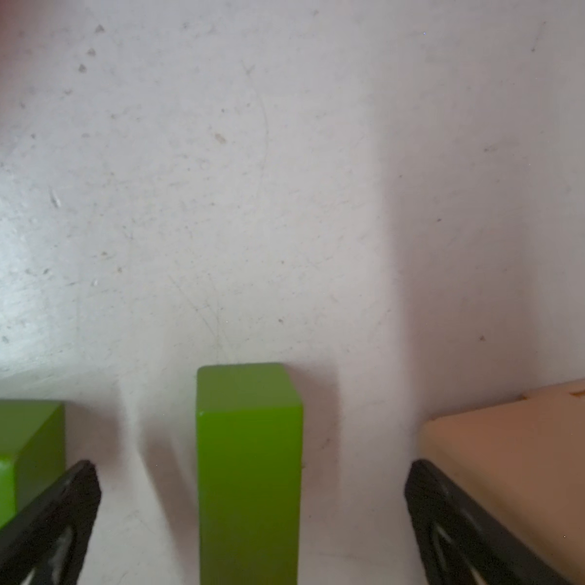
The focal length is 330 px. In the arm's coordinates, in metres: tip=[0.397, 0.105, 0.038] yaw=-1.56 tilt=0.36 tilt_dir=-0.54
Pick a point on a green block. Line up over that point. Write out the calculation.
Green block: pixel (248, 456)
Where the gripper would land: (258, 478)
Offset right in the image ≈ -0.003 m
Offset up in the image ≈ 0.008 m
Image right, in the arm's axes = (cos(yaw), sin(yaw)) = (cos(-1.56), sin(-1.56)) = (0.011, -1.000)
Image up, in the arm's axes = (-sin(yaw), cos(yaw)) = (1.000, 0.011)
Move = offset right × image right + offset up × image up = -0.003 × (0.011, -1.000) + 0.008 × (1.000, 0.011) = (0.008, 0.003) m
New position = tip + move = (0.397, 0.105) + (0.008, 0.003) = (0.405, 0.108) m
Distance to move = √(0.008² + 0.003²) = 0.009 m
Already lined up (within 0.02 m)? 0.009 < 0.02, so yes
